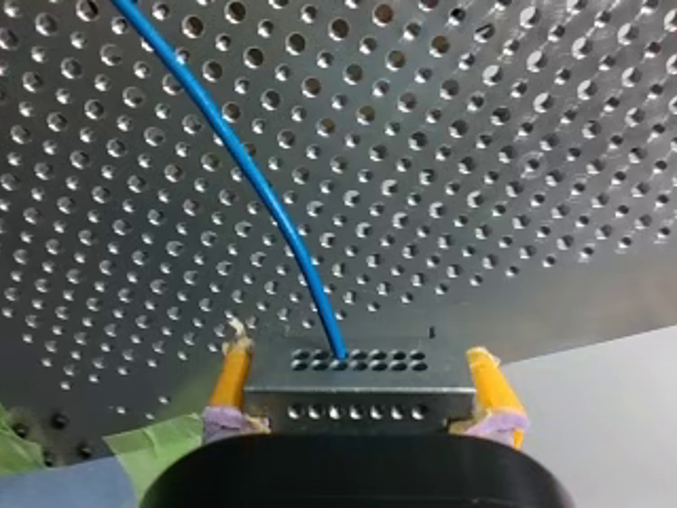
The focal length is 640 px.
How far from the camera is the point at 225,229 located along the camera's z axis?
0.337m

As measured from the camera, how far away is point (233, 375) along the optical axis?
118mm

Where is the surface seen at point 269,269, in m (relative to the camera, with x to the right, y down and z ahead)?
(-0.038, 0.009, 0.351)

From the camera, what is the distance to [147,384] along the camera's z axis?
1.309ft

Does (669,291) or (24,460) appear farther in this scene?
(24,460)

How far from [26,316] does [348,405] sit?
1.043ft

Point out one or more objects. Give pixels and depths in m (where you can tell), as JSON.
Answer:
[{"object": "blue cable", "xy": [250, 174]}, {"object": "perforated metal connector", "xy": [360, 382], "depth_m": 0.110}]

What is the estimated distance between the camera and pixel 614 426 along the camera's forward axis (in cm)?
42.6

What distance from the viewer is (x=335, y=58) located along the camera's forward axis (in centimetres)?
28.8

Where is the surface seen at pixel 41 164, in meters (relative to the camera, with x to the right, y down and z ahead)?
(-0.147, -0.044, 0.322)

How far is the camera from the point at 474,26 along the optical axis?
0.919 ft

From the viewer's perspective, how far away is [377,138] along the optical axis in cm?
30.9

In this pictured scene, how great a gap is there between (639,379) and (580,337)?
0.059m

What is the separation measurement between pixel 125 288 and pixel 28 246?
0.054 m

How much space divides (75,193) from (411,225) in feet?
0.565

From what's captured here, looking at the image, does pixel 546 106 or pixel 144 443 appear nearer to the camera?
pixel 546 106

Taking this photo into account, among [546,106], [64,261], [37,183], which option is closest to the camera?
[546,106]

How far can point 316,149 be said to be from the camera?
31.6 cm
